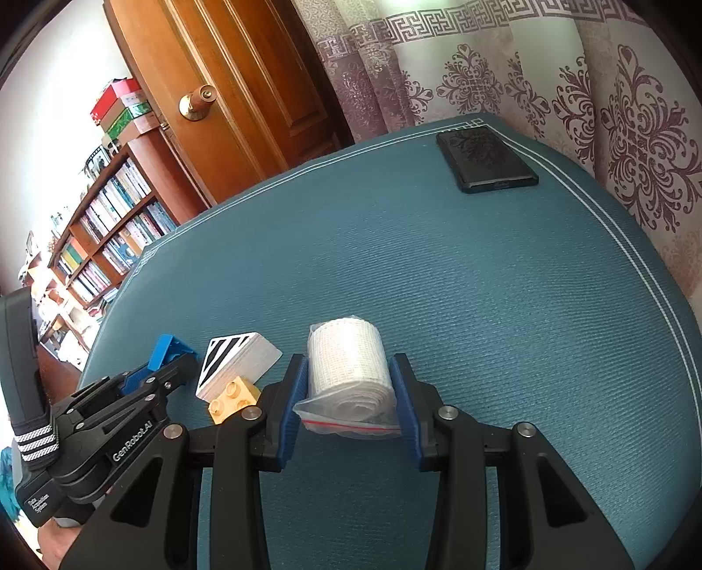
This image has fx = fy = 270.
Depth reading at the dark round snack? Can't see any dark round snack
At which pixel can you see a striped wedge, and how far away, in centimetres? (237, 360), 14.8 cm
